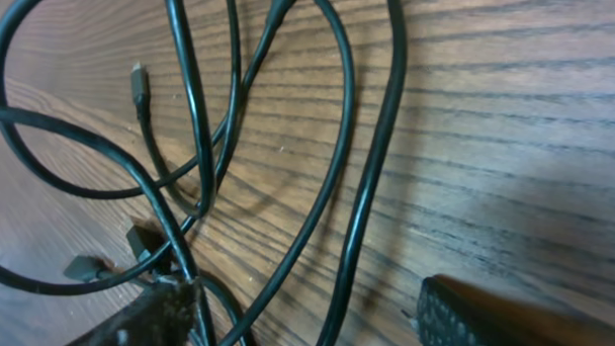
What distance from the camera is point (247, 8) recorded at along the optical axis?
17.1cm

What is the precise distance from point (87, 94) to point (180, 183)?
16.2cm

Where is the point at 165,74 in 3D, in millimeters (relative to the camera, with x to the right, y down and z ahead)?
(-89, -62, 206)

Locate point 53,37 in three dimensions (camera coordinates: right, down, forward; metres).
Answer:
(-0.271, -0.144, 0.349)

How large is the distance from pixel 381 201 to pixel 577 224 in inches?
2.07

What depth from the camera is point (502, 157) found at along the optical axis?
3.68 inches

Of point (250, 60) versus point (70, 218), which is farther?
point (70, 218)

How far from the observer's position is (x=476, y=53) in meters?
0.102

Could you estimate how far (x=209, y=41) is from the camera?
0.185 meters

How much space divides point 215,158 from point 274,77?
0.049 metres

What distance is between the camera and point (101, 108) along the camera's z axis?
25.1cm

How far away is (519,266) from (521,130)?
38mm

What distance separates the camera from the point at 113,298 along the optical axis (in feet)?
0.645

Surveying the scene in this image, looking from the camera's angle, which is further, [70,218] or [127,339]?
[70,218]

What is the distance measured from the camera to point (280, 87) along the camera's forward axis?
14.8cm

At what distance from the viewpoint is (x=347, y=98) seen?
0.122 metres

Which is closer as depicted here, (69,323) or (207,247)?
(207,247)

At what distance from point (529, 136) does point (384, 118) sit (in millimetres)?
41

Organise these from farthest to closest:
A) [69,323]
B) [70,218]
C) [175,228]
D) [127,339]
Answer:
1. [70,218]
2. [69,323]
3. [175,228]
4. [127,339]

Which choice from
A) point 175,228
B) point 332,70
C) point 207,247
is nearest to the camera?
point 175,228

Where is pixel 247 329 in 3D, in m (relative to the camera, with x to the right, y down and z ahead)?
(-0.023, 0.059, 0.123)

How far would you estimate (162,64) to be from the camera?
21.1 cm

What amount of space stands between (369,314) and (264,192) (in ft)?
0.212
